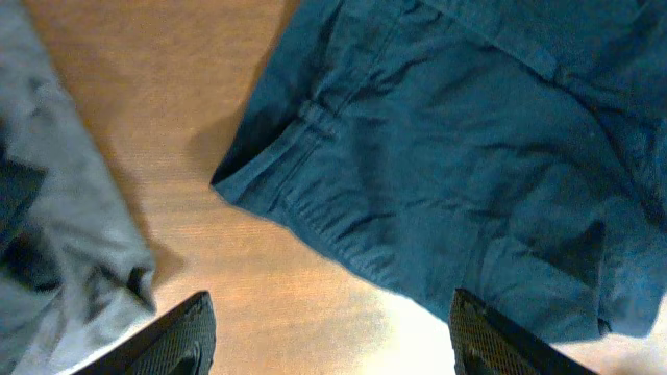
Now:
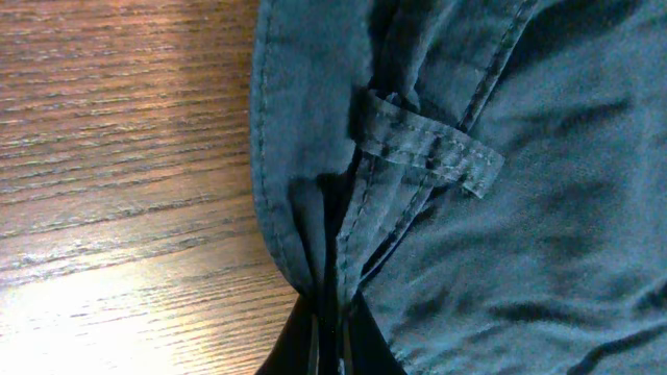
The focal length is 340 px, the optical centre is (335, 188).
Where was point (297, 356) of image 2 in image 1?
on the gripper
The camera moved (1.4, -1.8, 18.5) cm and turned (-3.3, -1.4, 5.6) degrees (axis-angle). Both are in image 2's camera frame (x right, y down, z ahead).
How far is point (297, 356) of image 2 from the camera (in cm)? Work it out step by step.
Same point in image 1: it moves with the camera, so can't triangulate
Depth by eye ≈ 6.1 cm
